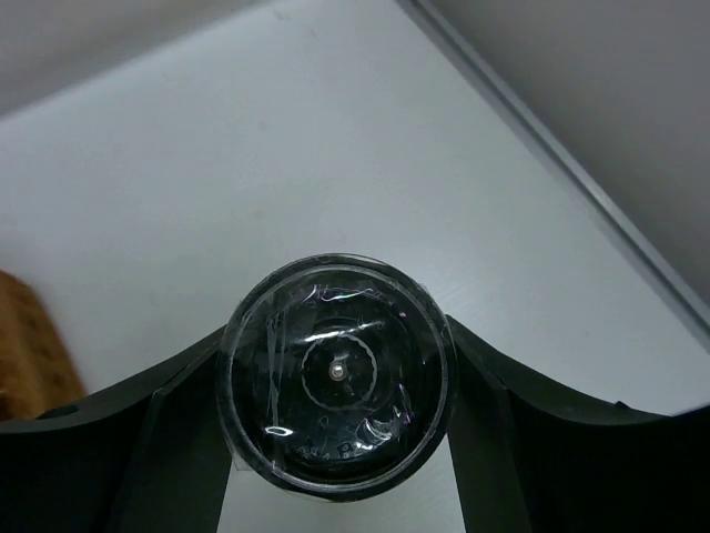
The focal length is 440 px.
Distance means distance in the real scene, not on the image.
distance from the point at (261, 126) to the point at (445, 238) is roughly 7.8 in
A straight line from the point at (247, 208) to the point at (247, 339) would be 11.0 in long.
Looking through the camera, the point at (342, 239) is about 14.1 in away.
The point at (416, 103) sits 16.1 in from the camera.
